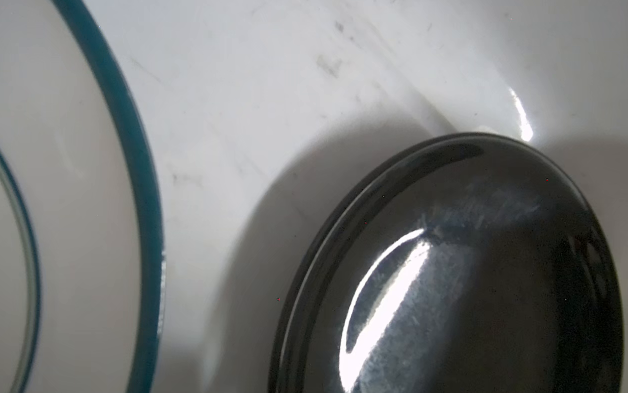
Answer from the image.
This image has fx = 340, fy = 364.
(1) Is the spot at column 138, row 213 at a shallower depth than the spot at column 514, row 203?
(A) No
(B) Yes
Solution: (B) Yes
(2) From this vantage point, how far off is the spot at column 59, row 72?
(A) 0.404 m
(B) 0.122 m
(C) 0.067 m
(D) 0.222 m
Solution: (C) 0.067 m
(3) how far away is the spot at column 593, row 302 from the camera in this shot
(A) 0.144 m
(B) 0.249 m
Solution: (A) 0.144 m
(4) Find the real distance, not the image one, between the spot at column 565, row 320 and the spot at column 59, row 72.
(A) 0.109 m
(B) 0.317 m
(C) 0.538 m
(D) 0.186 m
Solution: (D) 0.186 m
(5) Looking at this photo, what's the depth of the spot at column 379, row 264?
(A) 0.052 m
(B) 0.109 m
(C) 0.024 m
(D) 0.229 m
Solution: (B) 0.109 m
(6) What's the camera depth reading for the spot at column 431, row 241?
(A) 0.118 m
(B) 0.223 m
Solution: (A) 0.118 m
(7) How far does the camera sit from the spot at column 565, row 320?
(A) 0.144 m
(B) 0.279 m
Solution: (A) 0.144 m
